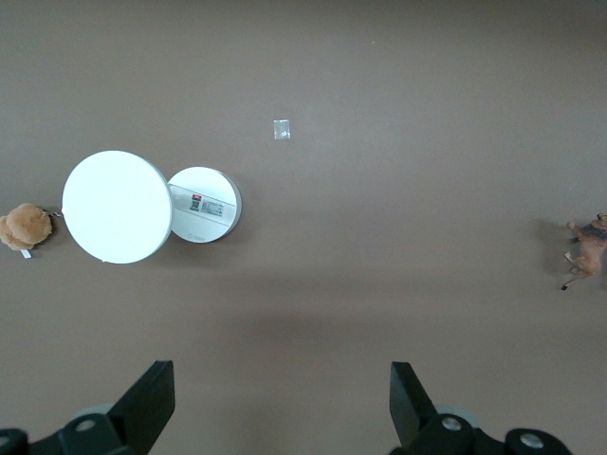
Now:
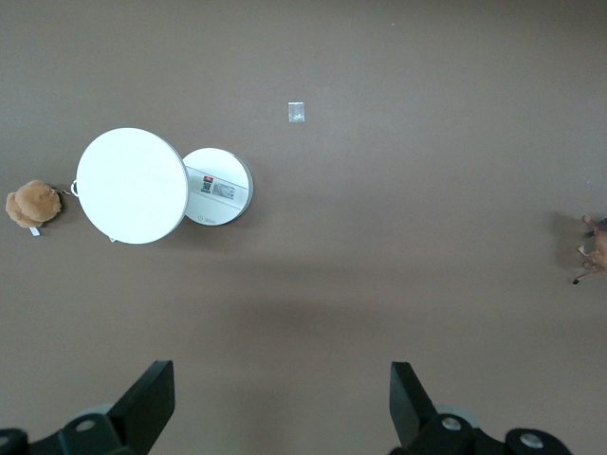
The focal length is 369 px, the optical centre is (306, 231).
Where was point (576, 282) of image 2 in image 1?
[564, 287]
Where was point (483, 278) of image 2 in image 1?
[472, 286]
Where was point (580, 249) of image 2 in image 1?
[567, 255]
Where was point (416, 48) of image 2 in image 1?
[396, 65]
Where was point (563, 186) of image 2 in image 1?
[546, 193]
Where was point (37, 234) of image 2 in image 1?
[28, 256]
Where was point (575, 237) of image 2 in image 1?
[561, 243]
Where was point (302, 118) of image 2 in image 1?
[287, 135]
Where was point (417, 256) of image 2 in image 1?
[406, 267]
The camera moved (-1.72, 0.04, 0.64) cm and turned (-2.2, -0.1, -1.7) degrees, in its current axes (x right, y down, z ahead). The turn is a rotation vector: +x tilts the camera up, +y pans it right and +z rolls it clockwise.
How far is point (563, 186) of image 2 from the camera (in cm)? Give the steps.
In image 1: (546, 193)
Lens distortion: small
Corrected for the turn = (546, 193) rotated by (2.2, 0.1, 1.7) degrees = (549, 186)
Shift in x = 549 - 563 = -14 px
Pixels from centre = 549 - 306 = 243 px
Depth = (focal length * move right - pixels from centre * move ahead) / shift = (369 * (-1.72) - 243 * 0.64) / (-14) = (-634.68 - 155.52) / (-14) = -790.2 / (-14) = 56.4 cm
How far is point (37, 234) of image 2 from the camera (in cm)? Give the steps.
In image 1: (28, 256)
Lens distortion: small
Corrected for the turn = (28, 256) rotated by (2.2, 0.1, 1.7) degrees = (29, 234)
Shift in x = 29 - 37 = -8 px, too small to triangulate
Estimated depth: about 60.5 cm
